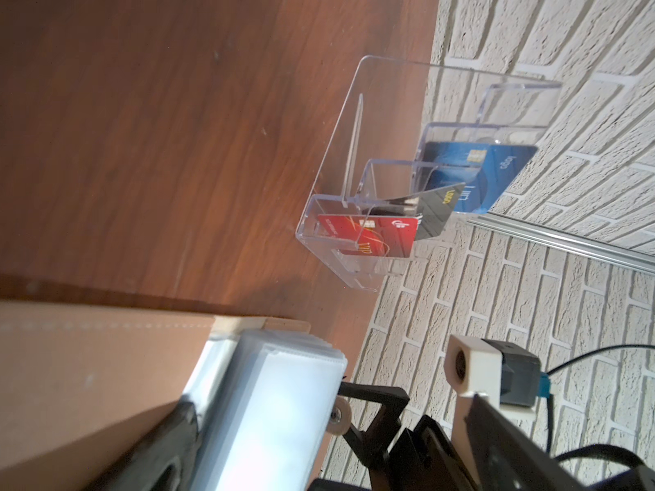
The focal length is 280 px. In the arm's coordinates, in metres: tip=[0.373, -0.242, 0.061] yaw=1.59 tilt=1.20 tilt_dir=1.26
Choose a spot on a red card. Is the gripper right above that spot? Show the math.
Red card: pixel (369, 237)
Where the gripper would land: (267, 377)
Offset right in the image ≈ 0.092 m
Offset up in the image ≈ -0.006 m (measured in the arm's xy plane; from this camera angle, the point appears above the landing spot)
Image right, in the arm's axes = (cos(yaw), sin(yaw)) = (cos(1.59), sin(1.59)) = (-0.019, 1.000)
Image up, in the arm's axes = (-sin(yaw), cos(yaw)) = (-1.000, -0.019)
Move = offset right · image right + offset up · image up = 0.092 · (-0.019, 1.000) + (-0.006) · (-1.000, -0.019) = (0.004, 0.092) m
Goal = tip + move = (0.373, -0.242) + (0.004, 0.092) = (0.377, -0.150) m
Length of the move = √(0.004² + 0.092²) = 0.092 m
Lined up (within 0.02 m)? 0.092 ≥ 0.02, so no
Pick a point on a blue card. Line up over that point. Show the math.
Blue card: pixel (487, 179)
Where the gripper would land: (267, 377)
Offset right in the image ≈ 0.136 m
Offset up in the image ≈ 0.019 m
Image right, in the arm's axes = (cos(yaw), sin(yaw)) = (cos(1.59), sin(1.59)) = (-0.019, 1.000)
Image up, in the arm's axes = (-sin(yaw), cos(yaw)) = (-1.000, -0.019)
Move = offset right · image right + offset up · image up = 0.136 · (-0.019, 1.000) + 0.019 · (-1.000, -0.019) = (-0.022, 0.136) m
Goal = tip + move = (0.373, -0.242) + (-0.022, 0.136) = (0.351, -0.106) m
Length of the move = √((-0.022)² + 0.136²) = 0.138 m
Already lined up (within 0.02 m)? 0.138 ≥ 0.02, so no
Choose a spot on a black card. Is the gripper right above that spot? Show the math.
Black card: pixel (437, 208)
Where the gripper would land: (267, 377)
Offset right in the image ≈ 0.110 m
Offset up in the image ≈ 0.011 m
Image right, in the arm's axes = (cos(yaw), sin(yaw)) = (cos(1.59), sin(1.59)) = (-0.019, 1.000)
Image up, in the arm's axes = (-sin(yaw), cos(yaw)) = (-1.000, -0.019)
Move = offset right · image right + offset up · image up = 0.110 · (-0.019, 1.000) + 0.011 · (-1.000, -0.019) = (-0.013, 0.110) m
Goal = tip + move = (0.373, -0.242) + (-0.013, 0.110) = (0.360, -0.132) m
Length of the move = √((-0.013)² + 0.110²) = 0.111 m
Lined up (within 0.02 m)? 0.111 ≥ 0.02, so no
